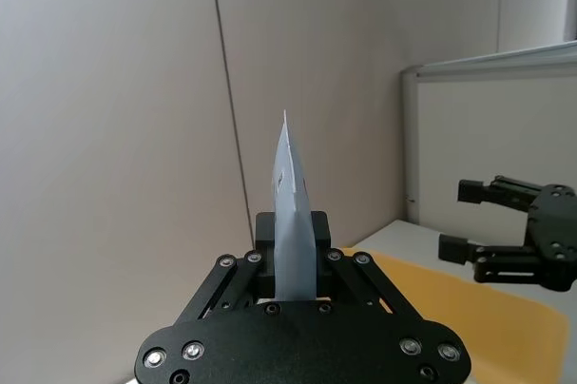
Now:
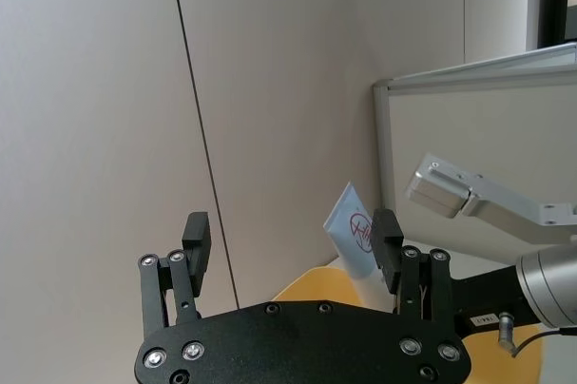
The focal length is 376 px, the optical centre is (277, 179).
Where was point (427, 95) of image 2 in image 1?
[456, 83]
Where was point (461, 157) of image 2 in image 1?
[489, 146]
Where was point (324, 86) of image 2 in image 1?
[352, 73]
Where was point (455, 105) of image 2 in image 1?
[485, 94]
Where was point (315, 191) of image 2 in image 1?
[340, 176]
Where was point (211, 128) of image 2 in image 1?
[242, 112]
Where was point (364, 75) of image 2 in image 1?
[392, 62]
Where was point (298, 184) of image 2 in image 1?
[323, 169]
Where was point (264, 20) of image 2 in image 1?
[295, 6]
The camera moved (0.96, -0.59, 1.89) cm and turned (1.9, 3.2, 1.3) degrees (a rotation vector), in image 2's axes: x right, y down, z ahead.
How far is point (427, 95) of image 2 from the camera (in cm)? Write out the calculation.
In image 1: (456, 83)
Lens distortion: small
Without the rotation = (456, 83) rotated by (-1.9, -3.2, -1.3) degrees = (428, 95)
Parallax in x = 428 - 427 = 1 px, too small to triangulate
Estimated depth ≈ 75.4 cm
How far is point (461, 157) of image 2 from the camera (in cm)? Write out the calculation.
In image 1: (489, 146)
Lens distortion: small
Without the rotation = (489, 146) rotated by (-1.9, -3.2, -1.3) degrees = (461, 155)
Parallax in y = 155 - 157 = -2 px, too small to triangulate
Estimated depth ≈ 75.0 cm
